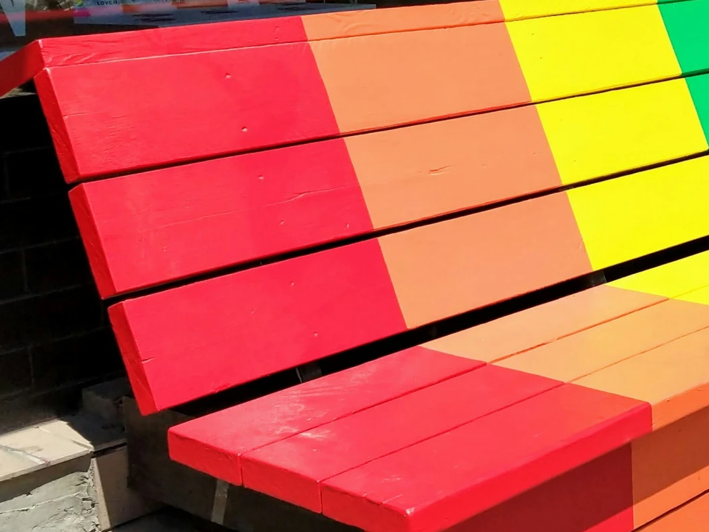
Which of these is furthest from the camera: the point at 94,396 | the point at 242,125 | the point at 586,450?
the point at 94,396

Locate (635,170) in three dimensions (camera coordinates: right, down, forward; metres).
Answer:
(0.69, -0.24, 3.52)

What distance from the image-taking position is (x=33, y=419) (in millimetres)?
3420

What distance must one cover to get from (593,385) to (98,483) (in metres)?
1.15

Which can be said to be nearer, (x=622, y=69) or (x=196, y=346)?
(x=196, y=346)

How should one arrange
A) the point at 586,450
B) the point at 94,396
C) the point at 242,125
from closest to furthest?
the point at 586,450
the point at 242,125
the point at 94,396

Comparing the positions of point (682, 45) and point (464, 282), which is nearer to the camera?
point (464, 282)

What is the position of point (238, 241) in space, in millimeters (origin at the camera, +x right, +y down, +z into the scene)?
(-214, -46, 2753)

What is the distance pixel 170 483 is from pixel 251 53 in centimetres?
88

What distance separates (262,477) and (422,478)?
0.97ft

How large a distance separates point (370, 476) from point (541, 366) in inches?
23.4

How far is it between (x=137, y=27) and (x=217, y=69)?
89 cm

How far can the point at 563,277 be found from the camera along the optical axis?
3.23 m

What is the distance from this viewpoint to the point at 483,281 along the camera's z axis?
3092 millimetres

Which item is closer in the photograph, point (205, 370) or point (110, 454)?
point (205, 370)

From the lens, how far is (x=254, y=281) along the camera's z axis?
2758 mm

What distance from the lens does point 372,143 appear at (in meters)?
3.04

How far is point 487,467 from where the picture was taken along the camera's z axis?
224 centimetres

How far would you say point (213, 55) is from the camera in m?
2.86

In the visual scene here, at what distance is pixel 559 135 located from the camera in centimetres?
338

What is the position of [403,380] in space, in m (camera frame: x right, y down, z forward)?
(0.09, 0.21, 2.73)

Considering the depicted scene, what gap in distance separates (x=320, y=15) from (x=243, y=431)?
1.02 m

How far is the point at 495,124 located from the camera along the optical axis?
3.27m
